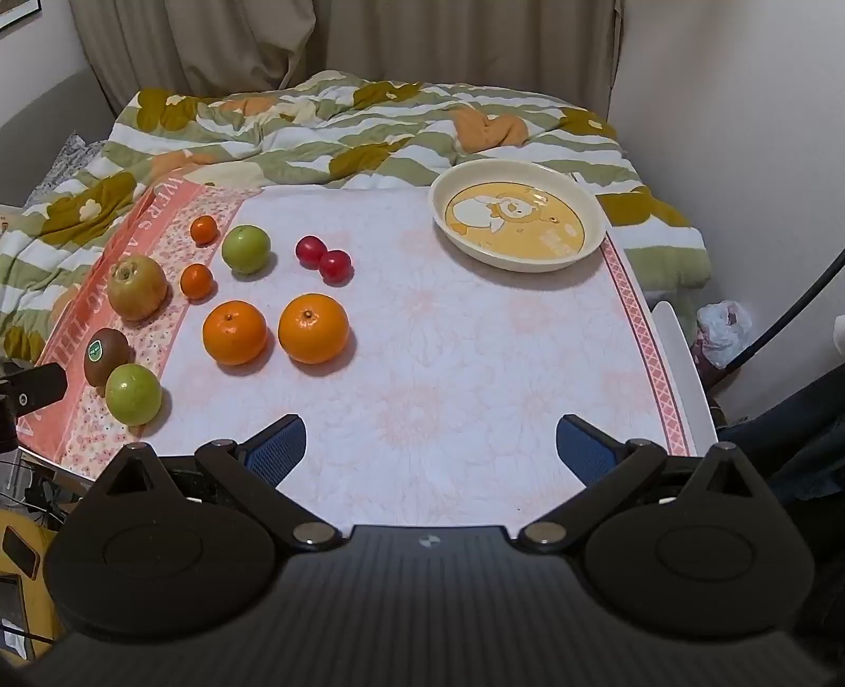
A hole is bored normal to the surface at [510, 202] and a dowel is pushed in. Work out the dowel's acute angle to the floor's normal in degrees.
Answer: 2°
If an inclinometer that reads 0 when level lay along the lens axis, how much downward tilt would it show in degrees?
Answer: 55°
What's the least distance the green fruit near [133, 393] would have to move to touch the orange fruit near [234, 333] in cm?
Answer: 5.3 centimeters
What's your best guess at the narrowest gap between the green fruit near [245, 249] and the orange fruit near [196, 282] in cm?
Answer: 1.9 centimeters
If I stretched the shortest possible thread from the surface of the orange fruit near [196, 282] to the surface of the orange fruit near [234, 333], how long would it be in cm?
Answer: 7.4 centimeters
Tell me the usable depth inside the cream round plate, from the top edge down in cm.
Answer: 2.9 centimeters
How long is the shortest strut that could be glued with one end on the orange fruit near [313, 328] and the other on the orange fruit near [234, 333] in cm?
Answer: 1.6 centimeters
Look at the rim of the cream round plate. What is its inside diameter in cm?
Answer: 19.1 centimeters
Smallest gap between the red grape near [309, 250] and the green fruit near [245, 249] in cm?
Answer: 3.0 centimeters
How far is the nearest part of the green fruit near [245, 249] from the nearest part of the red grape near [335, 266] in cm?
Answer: 6.1 centimeters
